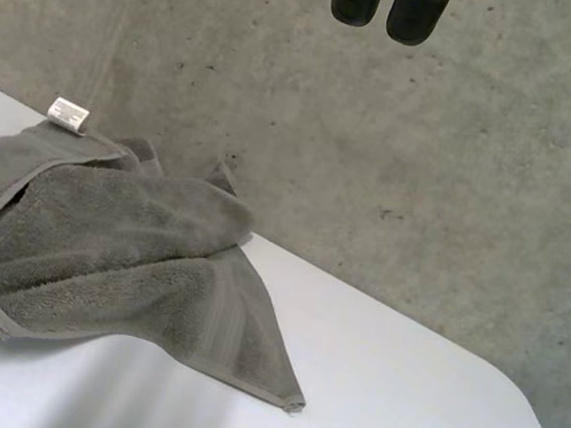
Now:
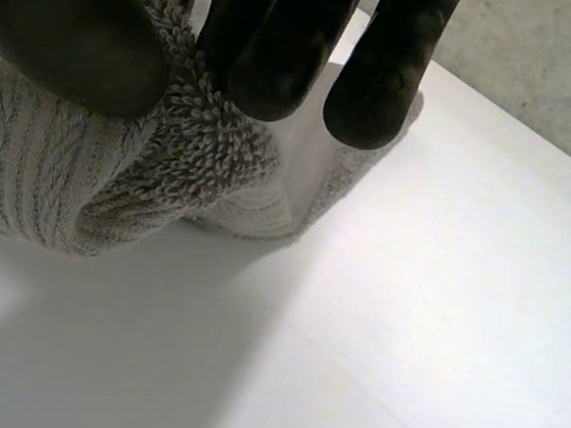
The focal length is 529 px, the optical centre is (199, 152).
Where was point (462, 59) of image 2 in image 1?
[280, 229]
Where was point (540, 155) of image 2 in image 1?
[360, 318]
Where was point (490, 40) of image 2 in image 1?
[300, 211]
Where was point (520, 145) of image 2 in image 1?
[341, 313]
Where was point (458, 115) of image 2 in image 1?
[281, 301]
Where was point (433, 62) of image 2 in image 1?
[257, 235]
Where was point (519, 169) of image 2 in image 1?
[340, 351]
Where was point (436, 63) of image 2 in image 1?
[260, 235]
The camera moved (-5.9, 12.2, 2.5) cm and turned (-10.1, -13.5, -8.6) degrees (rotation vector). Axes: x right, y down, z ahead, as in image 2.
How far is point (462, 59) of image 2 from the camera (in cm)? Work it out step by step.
In image 1: (280, 229)
Lens distortion: small
Corrected for the turn = (280, 229) rotated by (10.1, 13.5, 8.6) degrees = (407, 159)
Shift in y = 159 - 59 = 100 px
Pixels from centre = 159 - 152 = 7 px
Depth = (focal length * move down - pixels from centre * move ahead) / shift = (529 * 12.2 - 7 * 2.5) / 100 = (6453.8 - 17.5) / 100 = 6436.3 / 100 = 64.4 cm
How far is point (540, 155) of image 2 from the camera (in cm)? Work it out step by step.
In image 1: (360, 318)
Lens distortion: small
Corrected for the turn = (360, 318) rotated by (10.1, 13.5, 8.6) degrees = (476, 264)
Shift in y = 264 - 155 = 109 px
Pixels from centre = 264 - 152 = 112 px
Depth = (focal length * move down - pixels from centre * move ahead) / shift = (529 * 12.2 - 112 * 2.5) / 109 = (6453.8 - 280) / 109 = 6173.8 / 109 = 56.6 cm
